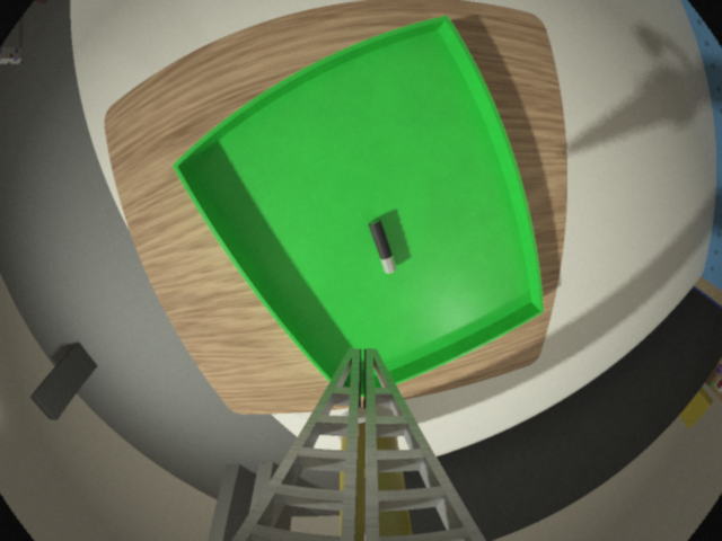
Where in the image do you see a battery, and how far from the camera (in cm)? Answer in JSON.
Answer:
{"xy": [382, 246], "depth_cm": 20.4}

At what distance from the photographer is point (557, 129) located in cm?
17.3

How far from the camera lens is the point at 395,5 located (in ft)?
0.429

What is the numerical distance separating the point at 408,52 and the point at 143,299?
1738 mm

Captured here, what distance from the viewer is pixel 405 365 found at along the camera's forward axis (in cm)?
27.2

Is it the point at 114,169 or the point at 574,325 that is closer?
the point at 114,169

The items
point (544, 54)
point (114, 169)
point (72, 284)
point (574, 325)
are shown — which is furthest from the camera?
point (72, 284)

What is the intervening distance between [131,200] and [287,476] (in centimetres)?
27.4

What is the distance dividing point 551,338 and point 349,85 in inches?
14.51

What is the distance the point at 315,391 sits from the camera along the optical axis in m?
0.293

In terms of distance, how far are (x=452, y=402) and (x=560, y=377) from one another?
7.99 inches

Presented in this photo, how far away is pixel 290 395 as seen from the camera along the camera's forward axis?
29.5 cm

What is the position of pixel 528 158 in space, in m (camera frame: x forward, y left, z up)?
(0.187, -0.149, 0.100)

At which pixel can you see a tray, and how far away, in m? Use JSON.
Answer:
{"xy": [362, 165], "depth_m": 0.187}

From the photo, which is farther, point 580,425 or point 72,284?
point 72,284

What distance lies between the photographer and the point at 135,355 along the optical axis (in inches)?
55.23

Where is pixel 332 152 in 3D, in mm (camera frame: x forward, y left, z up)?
(182, 21, 88)

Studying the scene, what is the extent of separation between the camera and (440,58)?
0.493ft

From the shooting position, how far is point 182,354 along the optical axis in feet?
4.538
